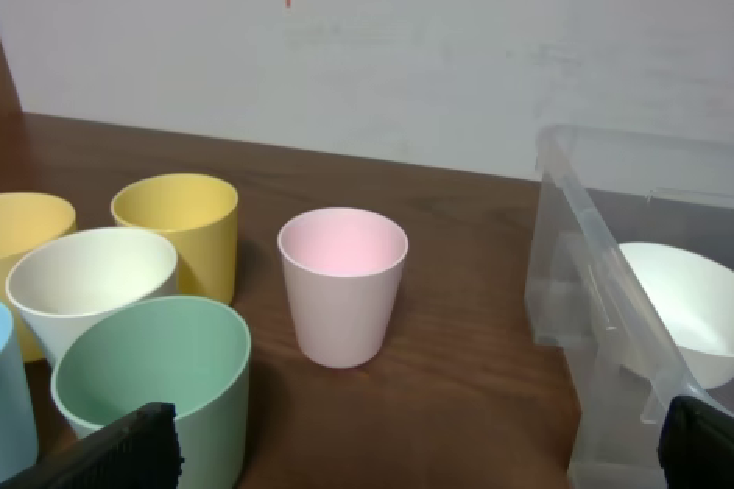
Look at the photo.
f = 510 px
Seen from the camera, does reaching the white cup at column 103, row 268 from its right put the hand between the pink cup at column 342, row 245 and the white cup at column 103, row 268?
yes
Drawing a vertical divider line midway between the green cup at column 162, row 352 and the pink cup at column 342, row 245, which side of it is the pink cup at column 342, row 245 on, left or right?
right
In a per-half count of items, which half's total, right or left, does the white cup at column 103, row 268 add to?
left
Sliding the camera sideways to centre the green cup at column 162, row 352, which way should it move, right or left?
left
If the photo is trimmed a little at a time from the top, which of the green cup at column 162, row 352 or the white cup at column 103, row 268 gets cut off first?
the white cup
